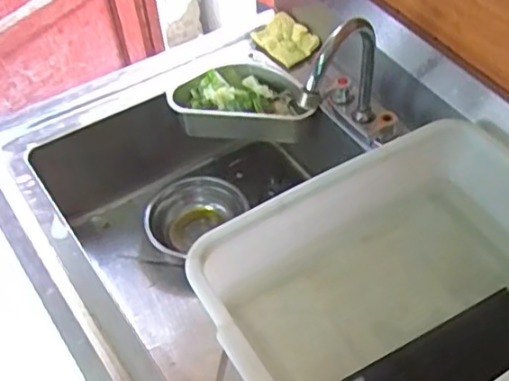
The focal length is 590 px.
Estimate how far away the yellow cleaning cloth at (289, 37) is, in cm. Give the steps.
Endpoints: (266, 23), (307, 58)
True size: about 8.9 cm
Apparent size = sqrt((307 - 266)^2 + (58 - 23)^2) = 54 px
Depth = focal length * true size / apparent size = 590 * 8.9 / 54 = 97.2 cm
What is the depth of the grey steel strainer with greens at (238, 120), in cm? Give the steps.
Endpoints: (166, 100), (315, 109)
True size: about 24.0 cm
Apparent size = sqrt((315 - 166)^2 + (109 - 100)^2) = 149 px
Depth = focal length * true size / apparent size = 590 * 24.0 / 149 = 95.0 cm
